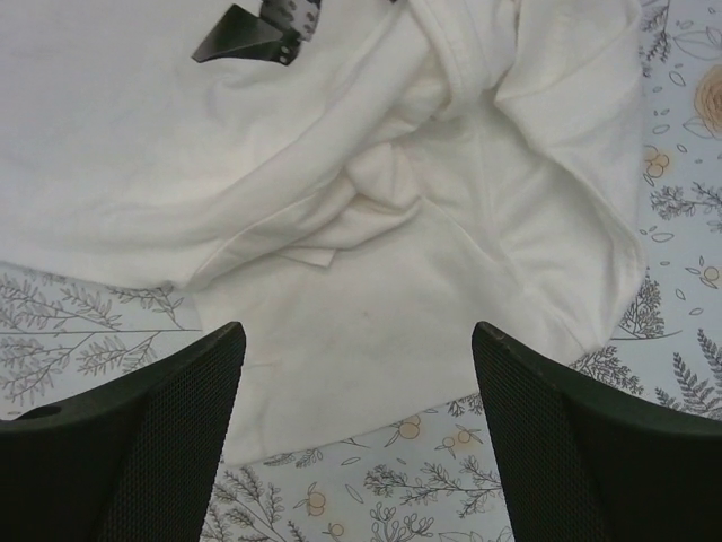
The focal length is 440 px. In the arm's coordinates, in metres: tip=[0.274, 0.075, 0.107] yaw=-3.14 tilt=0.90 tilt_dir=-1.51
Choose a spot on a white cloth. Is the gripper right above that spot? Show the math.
White cloth: pixel (385, 192)
Spot straight below the gripper: (372, 315)
Gap right in the image ~ 0.007 m
Gap up in the image ~ 0.064 m
Image right, in the arm's axes = (cos(yaw), sin(yaw)) = (cos(-3.14), sin(-3.14)) = (-1.000, -0.002)
Image up, in the arm's axes = (-sin(yaw), cos(yaw)) = (0.002, -1.000)
Move = gap right * image right + gap up * image up = 0.007 * (-1.000, -0.002) + 0.064 * (0.002, -1.000) = (-0.007, -0.064) m
New position = tip + move = (0.274, 0.075) + (-0.007, -0.064) = (0.267, 0.011) m
Length of the move = sqrt((-0.007)**2 + (-0.064)**2) = 0.064 m
Lined up (within 0.02 m)? 0.064 >= 0.02, so no
